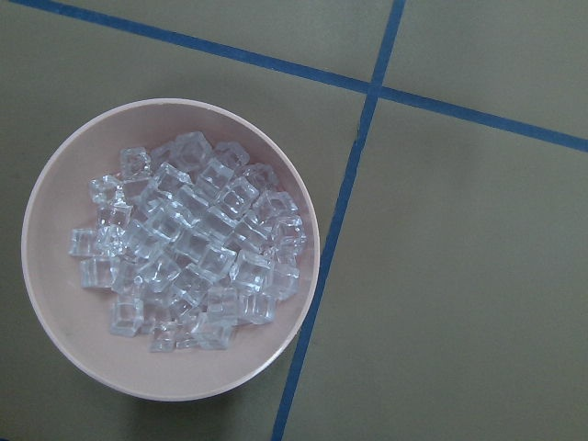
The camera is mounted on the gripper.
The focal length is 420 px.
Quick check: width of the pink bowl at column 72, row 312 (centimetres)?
20.2 centimetres
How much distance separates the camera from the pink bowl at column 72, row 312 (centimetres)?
31.5 centimetres
